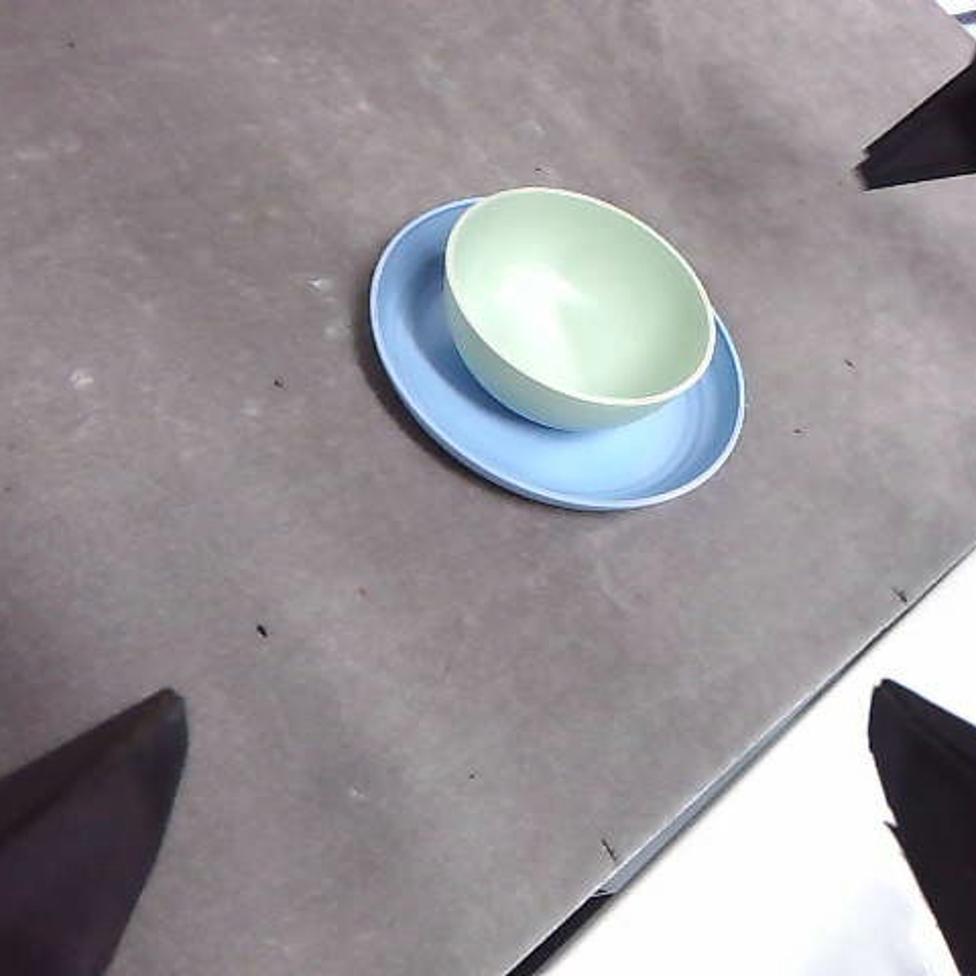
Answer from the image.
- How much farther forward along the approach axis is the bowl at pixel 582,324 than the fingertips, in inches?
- Roughly 15.7 inches ahead of the tips.
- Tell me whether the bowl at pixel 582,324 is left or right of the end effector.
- right
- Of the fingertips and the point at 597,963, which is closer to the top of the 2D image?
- The fingertips are closer to the top edge than the point at 597,963.
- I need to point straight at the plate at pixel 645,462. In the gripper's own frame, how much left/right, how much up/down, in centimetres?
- The gripper should go 5.6 centimetres to the right and 7.9 centimetres down.
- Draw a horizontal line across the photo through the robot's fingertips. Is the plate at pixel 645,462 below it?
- No.
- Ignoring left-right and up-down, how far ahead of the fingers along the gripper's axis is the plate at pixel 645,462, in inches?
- Something like 13.2 inches.
